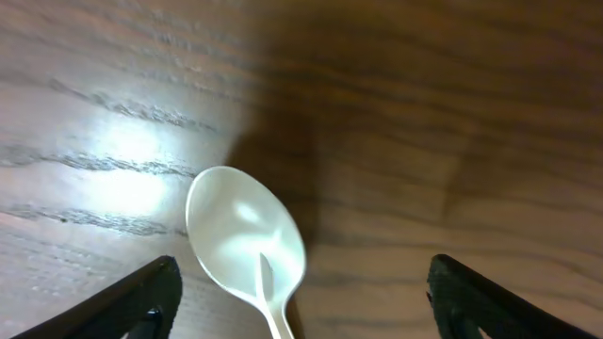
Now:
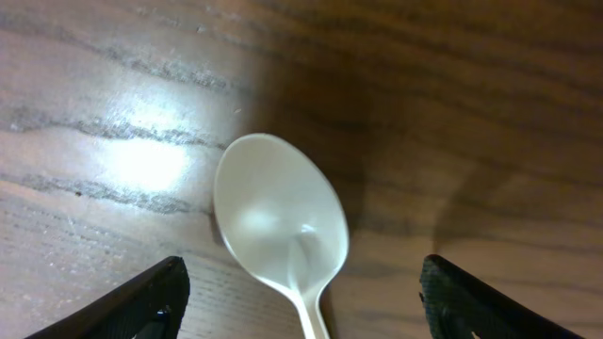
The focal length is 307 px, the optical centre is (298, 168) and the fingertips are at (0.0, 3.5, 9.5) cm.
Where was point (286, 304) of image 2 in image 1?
[255, 315]
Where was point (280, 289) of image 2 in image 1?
[249, 300]
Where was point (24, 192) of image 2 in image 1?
[12, 221]
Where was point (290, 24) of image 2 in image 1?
[246, 75]
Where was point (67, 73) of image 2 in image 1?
[56, 116]
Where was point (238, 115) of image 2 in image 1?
[206, 148]
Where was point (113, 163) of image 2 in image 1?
[96, 192]
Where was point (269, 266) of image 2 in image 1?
[238, 279]
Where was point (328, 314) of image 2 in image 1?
[294, 322]
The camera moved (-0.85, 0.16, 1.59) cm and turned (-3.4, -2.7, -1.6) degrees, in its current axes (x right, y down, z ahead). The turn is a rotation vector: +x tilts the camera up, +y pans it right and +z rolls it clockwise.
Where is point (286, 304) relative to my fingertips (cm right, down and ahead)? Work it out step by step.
Same point in image 1: (255, 315)
Lens distortion: small
Without the rotation = (255, 315) rotated by (3.4, 2.7, 1.6) degrees = (267, 291)
Disparity in x = 267 − 286 = -19 px
Pixels from centre = 267 − 298 = -31 px
Depth = (focal length × move right − pixels from centre × move ahead) / disparity = (307 × (-0.85) − (-31) × 1.59) / (-19) = (-260.95 − (-49.29)) / (-19) = -211.66 / (-19) = 11.1 cm
Right of the camera = (x − centre x) × depth / focal length = (286 − 298) × 11.1 / 307 = -0.4 cm
Down from the camera = (y − centre y) × depth / focal length = (304 − 168) × 11.1 / 307 = 4.9 cm
From the fingertips = (right, down, depth) − fingertips = (-0.4, 4.9, 11.1) − (0.0, 3.5, 9.5) = (-0.4, 1.4, 1.6) cm
If I closed now, would that point be between the fingertips? no
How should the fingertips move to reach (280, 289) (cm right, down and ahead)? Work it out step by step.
Same point in image 1: (249, 300)
Lens distortion: small
Without the rotation = (249, 300) rotated by (3.4, 2.7, 1.6) degrees = (261, 277)
Disparity in x = 261 − 280 = -19 px
Pixels from centre = 261 − 298 = -37 px
Depth = (focal length × move right − pixels from centre × move ahead) / disparity = (307 × (-0.85) − (-37) × 1.59) / (-19) = (-260.95 − (-58.83)) / (-19) = -202.12 / (-19) = 10.6 cm
Right of the camera = (x − centre x) × depth / focal length = (280 − 298) × 10.6 / 307 = -0.6 cm
Down from the camera = (y − centre y) × depth / focal length = (289 − 168) × 10.6 / 307 = 4.2 cm
From the fingertips = (right, down, depth) − fingertips = (-0.6, 4.2, 10.6) − (0.0, 3.5, 9.5) = (-0.6, 0.7, 1.1) cm
If I closed now, would that point be between the fingertips? maybe
